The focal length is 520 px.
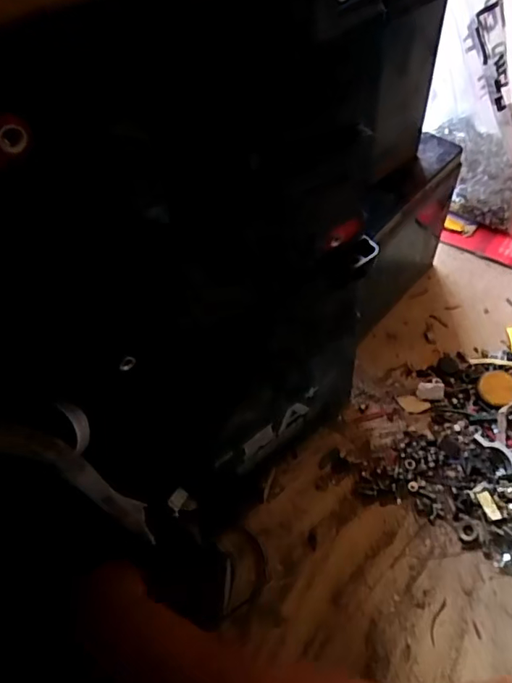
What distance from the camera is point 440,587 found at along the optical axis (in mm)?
440

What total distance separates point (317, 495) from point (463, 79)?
540 mm

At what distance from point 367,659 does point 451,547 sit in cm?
11.7

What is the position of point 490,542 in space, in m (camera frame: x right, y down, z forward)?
(0.206, 0.176, 0.453)

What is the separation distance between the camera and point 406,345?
58.3 cm

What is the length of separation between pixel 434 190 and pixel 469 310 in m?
0.167

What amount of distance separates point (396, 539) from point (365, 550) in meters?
0.030

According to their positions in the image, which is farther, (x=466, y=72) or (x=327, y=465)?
(x=466, y=72)

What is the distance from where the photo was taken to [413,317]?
59.9 centimetres

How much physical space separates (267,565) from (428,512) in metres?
0.154

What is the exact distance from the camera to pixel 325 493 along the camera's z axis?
0.495 metres

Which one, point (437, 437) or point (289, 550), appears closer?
point (289, 550)

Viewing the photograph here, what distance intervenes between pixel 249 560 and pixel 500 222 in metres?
0.504

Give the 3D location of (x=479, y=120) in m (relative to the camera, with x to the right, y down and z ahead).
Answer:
(0.323, -0.320, 0.736)

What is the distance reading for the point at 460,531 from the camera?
0.463 m

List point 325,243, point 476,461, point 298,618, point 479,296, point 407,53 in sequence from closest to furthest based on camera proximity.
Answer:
point 325,243, point 407,53, point 298,618, point 476,461, point 479,296

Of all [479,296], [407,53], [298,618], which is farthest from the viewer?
[479,296]

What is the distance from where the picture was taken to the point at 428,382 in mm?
546

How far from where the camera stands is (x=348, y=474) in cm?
49.8

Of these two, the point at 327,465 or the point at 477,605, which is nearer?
the point at 477,605

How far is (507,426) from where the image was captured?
48.4cm

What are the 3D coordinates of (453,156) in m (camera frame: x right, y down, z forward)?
(0.192, -0.180, 0.495)

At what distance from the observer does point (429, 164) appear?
49.2cm
